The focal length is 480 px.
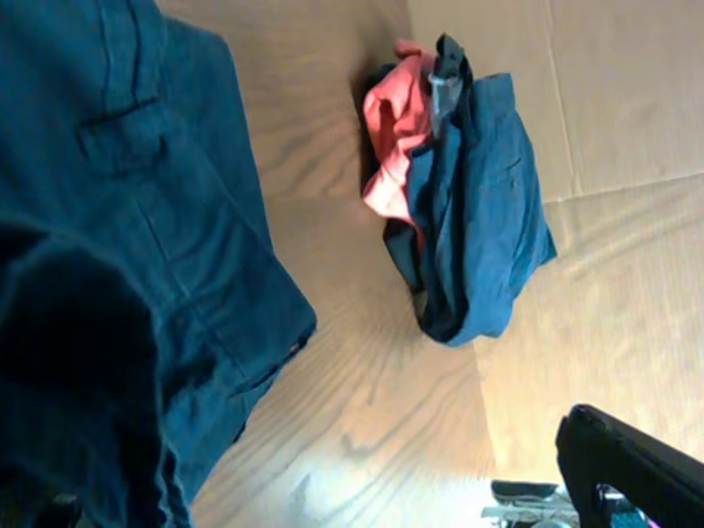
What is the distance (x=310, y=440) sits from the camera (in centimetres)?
32.5

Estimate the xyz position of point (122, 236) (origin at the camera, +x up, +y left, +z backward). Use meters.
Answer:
(0.010, 0.085, -0.174)

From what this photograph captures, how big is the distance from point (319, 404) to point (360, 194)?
0.20 meters

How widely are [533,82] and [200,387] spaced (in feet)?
1.95

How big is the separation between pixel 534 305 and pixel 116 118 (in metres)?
0.61

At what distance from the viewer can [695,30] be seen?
54.9 centimetres

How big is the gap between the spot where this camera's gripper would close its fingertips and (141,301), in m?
0.11

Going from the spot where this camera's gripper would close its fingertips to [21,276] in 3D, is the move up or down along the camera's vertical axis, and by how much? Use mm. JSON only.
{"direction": "up", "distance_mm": 30}

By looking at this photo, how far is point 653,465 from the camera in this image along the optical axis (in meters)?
0.07

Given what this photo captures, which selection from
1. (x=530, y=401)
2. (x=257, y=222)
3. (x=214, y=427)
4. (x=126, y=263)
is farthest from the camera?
(x=530, y=401)

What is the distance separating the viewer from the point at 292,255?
0.33 meters

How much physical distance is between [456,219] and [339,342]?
16.8 centimetres

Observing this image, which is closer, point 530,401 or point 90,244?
point 90,244

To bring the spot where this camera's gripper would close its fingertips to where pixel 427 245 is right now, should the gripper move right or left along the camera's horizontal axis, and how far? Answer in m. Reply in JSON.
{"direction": "right", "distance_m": 0.078}

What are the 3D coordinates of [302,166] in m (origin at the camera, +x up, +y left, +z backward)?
(0.074, 0.038, -0.362)

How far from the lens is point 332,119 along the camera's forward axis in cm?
41.8

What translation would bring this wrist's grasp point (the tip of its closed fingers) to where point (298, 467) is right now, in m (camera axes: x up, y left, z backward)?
(-0.099, 0.031, -0.214)

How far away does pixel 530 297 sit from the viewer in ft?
2.20

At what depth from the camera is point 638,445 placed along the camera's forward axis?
0.256 ft

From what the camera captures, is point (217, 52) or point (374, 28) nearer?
point (217, 52)

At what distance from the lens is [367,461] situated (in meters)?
0.39

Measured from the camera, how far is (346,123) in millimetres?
441

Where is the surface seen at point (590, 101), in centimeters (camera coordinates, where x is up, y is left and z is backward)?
(20.2, -29.7, -60.0)

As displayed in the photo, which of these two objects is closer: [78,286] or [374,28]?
[78,286]

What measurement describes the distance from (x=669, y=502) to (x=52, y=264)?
17.0 cm

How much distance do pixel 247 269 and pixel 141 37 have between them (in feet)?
0.32

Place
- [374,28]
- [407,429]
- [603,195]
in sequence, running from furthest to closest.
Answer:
1. [603,195]
2. [374,28]
3. [407,429]
